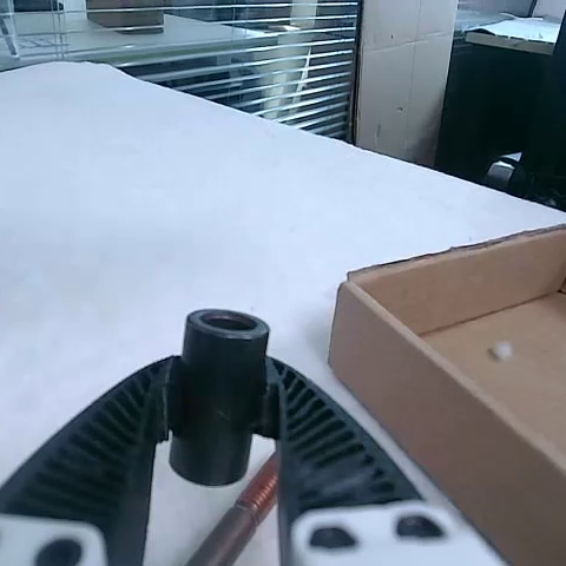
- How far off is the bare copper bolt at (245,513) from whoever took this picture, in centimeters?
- 14.6 centimeters
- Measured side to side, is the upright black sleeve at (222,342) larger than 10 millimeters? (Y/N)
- Y
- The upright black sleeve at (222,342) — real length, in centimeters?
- 4.1 centimeters
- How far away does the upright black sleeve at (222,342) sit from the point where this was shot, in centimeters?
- 11.3 centimeters
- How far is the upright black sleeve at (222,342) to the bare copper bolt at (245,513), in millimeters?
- 60 millimeters
